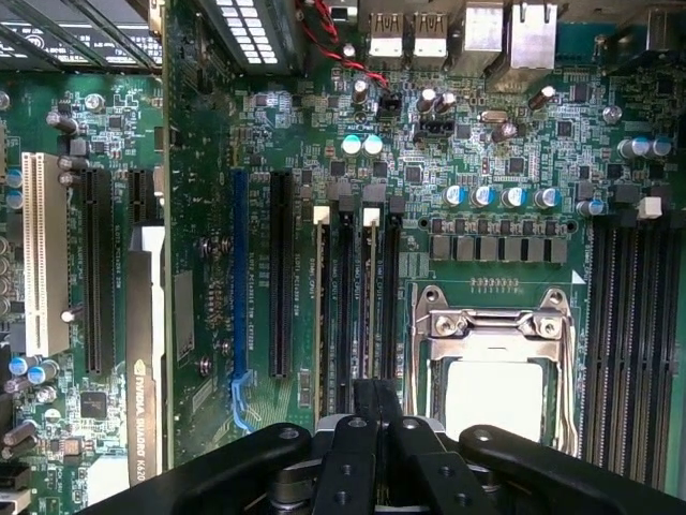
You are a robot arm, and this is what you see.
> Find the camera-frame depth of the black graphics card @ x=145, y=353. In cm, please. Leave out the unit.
12.1
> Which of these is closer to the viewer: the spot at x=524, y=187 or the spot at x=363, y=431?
spot at x=363, y=431
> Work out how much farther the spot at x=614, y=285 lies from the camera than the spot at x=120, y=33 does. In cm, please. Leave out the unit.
3.9
